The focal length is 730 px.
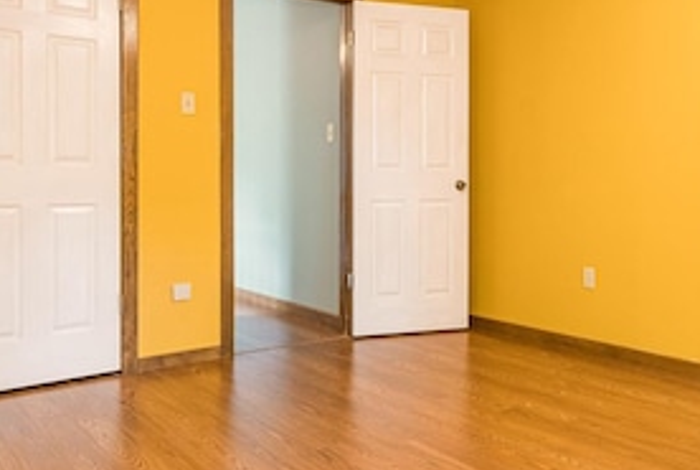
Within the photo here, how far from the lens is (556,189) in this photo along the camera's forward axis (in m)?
4.30

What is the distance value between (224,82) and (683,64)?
2.43 m

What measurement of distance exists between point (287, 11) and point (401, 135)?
4.49ft

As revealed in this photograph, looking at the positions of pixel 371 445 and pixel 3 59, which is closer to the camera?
pixel 371 445

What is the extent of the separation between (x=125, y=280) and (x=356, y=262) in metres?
1.33

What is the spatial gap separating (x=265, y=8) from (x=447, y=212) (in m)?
2.08

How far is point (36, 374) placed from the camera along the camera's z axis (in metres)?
3.66

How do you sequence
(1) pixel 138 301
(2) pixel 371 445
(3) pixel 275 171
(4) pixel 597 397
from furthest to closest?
(3) pixel 275 171
(1) pixel 138 301
(4) pixel 597 397
(2) pixel 371 445

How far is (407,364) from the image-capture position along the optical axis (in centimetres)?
397

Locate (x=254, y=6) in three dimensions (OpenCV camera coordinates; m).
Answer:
(-0.69, -1.72, 5.48)

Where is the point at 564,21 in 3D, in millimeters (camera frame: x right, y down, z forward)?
(1284, -1273, 4159)

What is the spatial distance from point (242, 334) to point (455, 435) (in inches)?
87.1

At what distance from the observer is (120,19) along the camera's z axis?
3.72 m

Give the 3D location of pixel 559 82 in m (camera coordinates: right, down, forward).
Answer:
(1.27, -0.92, 4.23)

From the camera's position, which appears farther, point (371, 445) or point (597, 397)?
point (597, 397)

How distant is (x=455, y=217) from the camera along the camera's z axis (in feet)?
15.5

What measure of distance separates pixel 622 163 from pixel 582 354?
1105mm

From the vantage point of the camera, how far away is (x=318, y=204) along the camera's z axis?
500 cm

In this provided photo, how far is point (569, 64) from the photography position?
164 inches

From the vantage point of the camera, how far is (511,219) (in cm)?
463

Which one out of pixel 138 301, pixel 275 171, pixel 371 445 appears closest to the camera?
pixel 371 445

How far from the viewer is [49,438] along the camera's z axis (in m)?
3.00

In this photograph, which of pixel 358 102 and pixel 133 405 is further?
pixel 358 102
